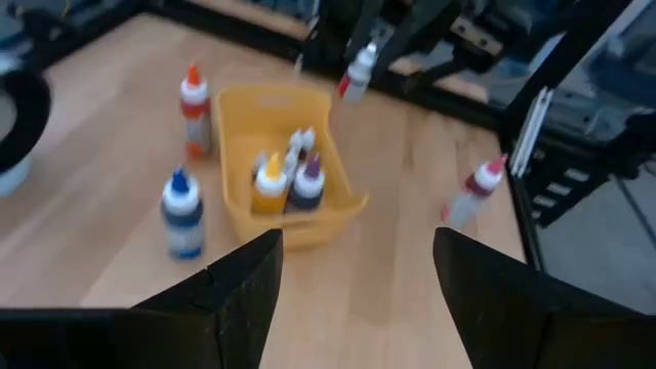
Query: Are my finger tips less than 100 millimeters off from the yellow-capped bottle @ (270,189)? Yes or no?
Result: no
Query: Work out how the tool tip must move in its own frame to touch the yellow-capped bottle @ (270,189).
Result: left: 66 millimeters; down: 49 millimeters; forward: 188 millimeters
